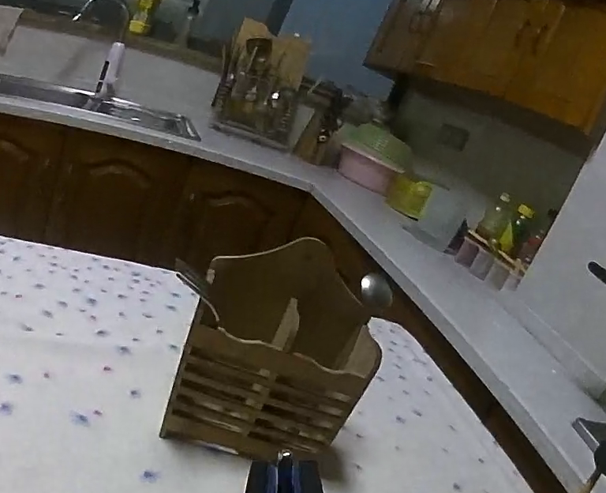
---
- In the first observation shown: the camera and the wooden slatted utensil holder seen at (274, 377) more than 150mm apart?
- Yep
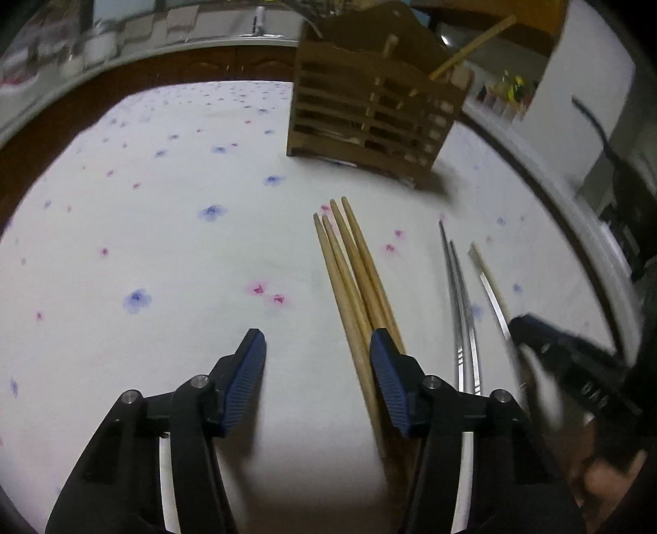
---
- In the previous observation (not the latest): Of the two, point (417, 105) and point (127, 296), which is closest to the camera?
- Point (127, 296)
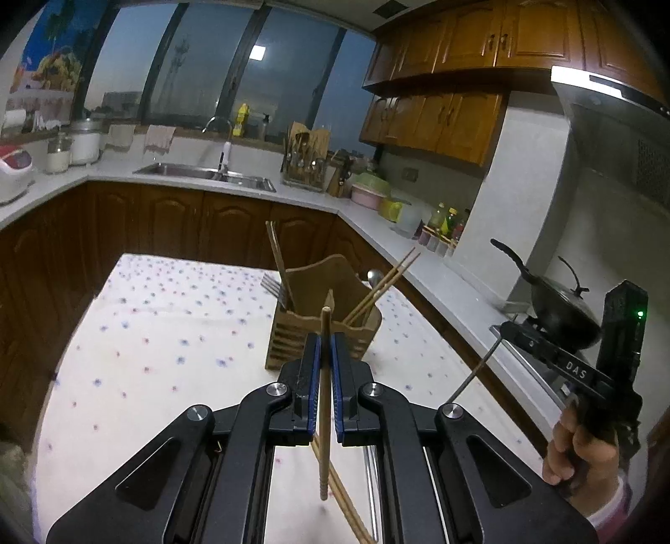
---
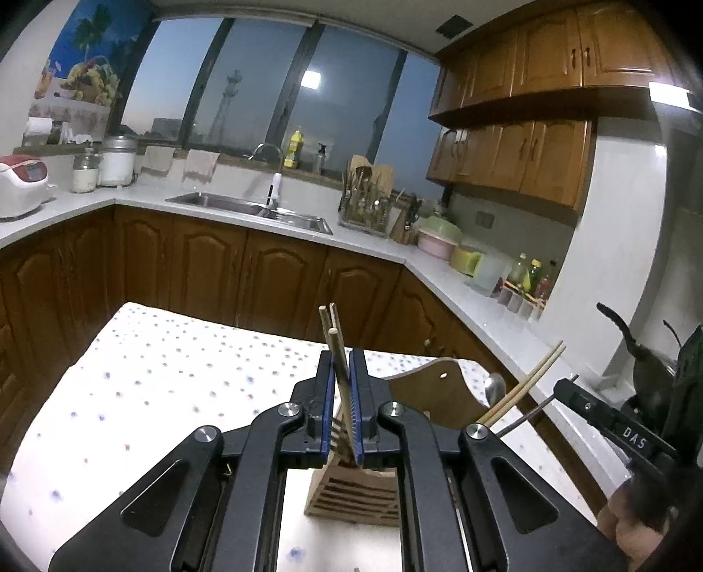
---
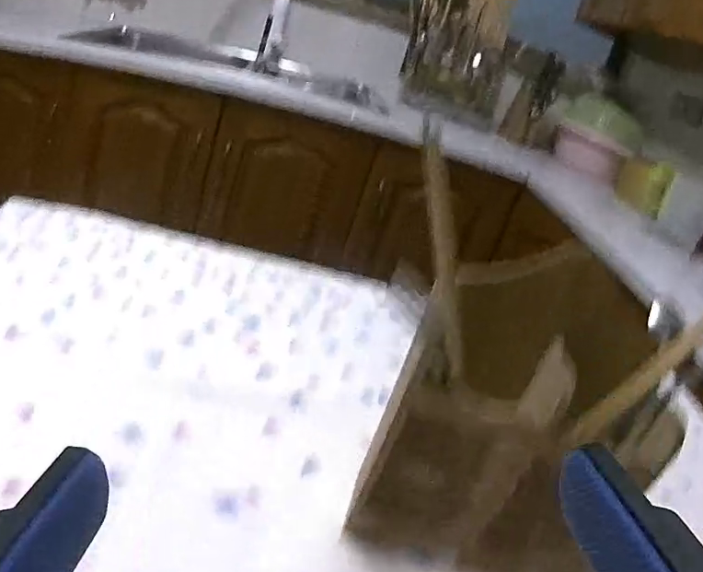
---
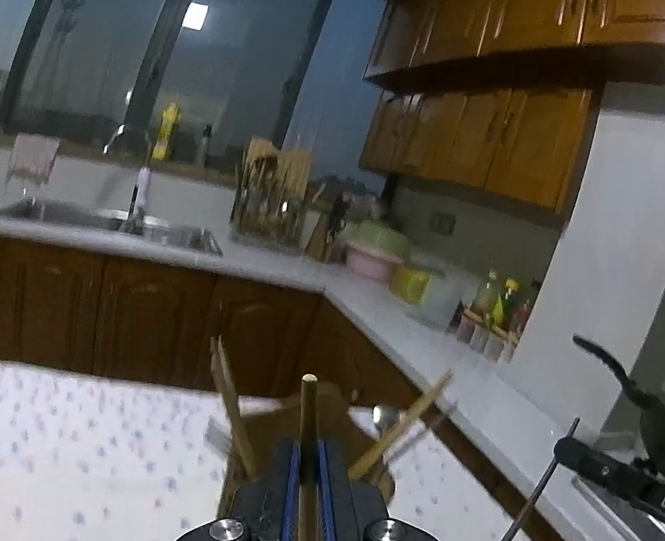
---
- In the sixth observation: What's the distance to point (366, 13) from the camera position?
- 1924mm
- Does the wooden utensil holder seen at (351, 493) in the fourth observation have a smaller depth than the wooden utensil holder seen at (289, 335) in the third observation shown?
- Yep
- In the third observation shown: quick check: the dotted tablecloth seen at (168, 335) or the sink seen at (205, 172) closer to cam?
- The dotted tablecloth
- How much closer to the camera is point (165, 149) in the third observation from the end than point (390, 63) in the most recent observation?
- 419mm
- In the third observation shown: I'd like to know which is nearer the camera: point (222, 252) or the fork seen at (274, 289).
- The fork seen at (274, 289)
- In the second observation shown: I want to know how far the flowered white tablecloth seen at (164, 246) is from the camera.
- 143mm
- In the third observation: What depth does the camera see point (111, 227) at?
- 1025mm
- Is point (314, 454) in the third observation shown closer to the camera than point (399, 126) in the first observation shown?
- Yep
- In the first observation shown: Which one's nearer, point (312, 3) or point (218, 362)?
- Point (218, 362)
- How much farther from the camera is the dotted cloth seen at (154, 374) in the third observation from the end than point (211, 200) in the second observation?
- 120mm
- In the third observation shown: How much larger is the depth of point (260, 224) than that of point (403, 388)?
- 889mm
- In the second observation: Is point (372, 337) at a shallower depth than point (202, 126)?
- Yep
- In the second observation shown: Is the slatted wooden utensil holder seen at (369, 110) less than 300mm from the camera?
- Yep
